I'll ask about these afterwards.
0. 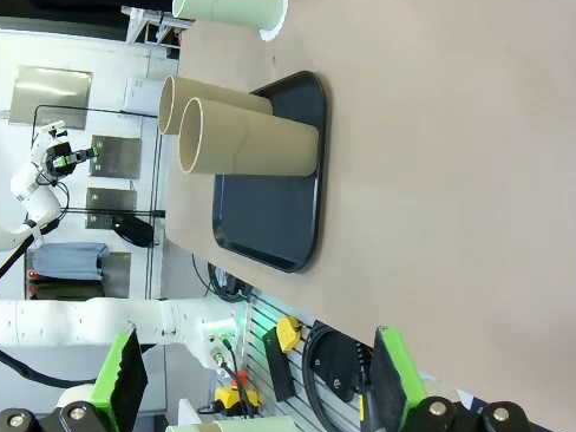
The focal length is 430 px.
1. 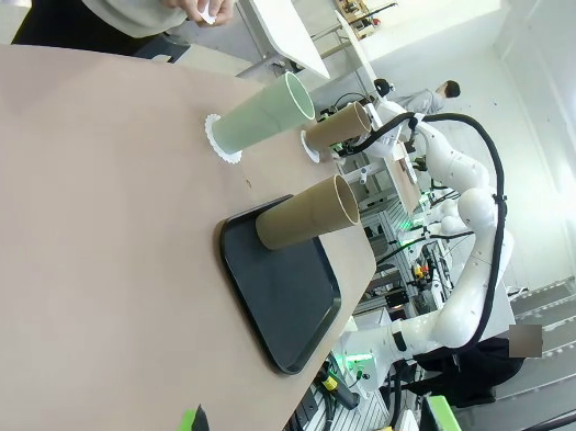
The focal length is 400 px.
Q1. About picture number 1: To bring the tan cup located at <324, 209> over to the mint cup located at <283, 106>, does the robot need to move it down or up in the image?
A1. up

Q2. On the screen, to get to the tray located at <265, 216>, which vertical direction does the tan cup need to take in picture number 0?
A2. down

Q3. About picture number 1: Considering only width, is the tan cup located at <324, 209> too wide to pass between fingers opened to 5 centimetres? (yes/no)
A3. yes

